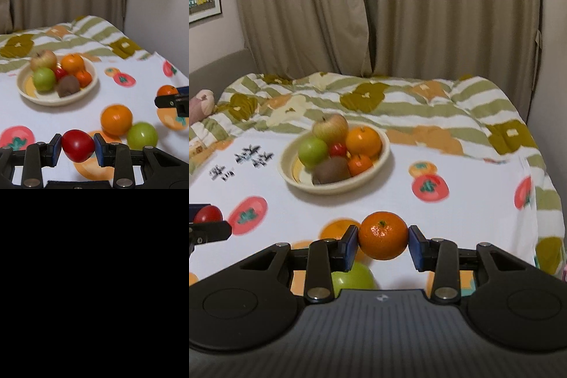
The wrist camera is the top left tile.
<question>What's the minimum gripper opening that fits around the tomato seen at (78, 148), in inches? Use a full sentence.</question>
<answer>The span of the tomato seen at (78, 148) from edge to edge is 1.1 in.</answer>
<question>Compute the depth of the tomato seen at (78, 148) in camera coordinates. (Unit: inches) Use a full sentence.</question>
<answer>In camera coordinates, the tomato seen at (78, 148) has a depth of 5.2 in.</answer>
